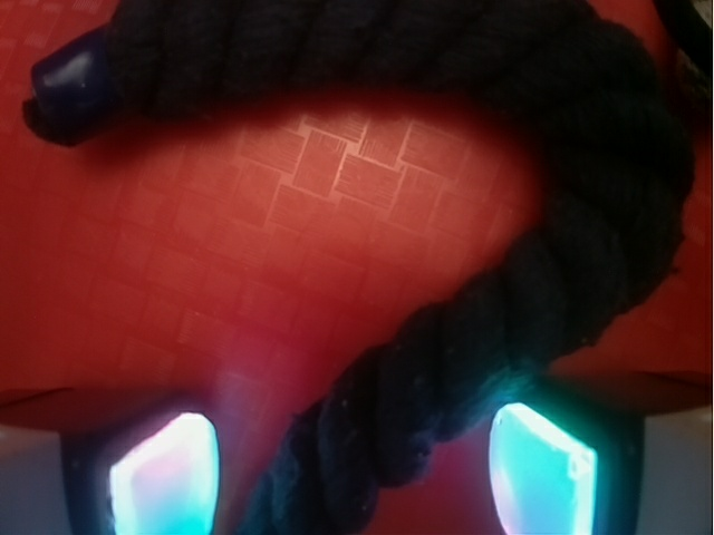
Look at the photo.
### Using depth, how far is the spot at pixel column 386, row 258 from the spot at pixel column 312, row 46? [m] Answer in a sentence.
The 3D distance between the spot at pixel column 386, row 258 and the spot at pixel column 312, row 46 comes to 0.034 meters.

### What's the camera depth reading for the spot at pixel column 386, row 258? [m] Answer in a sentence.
The depth of the spot at pixel column 386, row 258 is 0.061 meters.

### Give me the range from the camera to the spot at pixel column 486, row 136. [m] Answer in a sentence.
From the lens, the spot at pixel column 486, row 136 is about 0.061 meters away.

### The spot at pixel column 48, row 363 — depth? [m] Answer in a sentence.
The camera sees the spot at pixel column 48, row 363 at a depth of 0.062 meters.

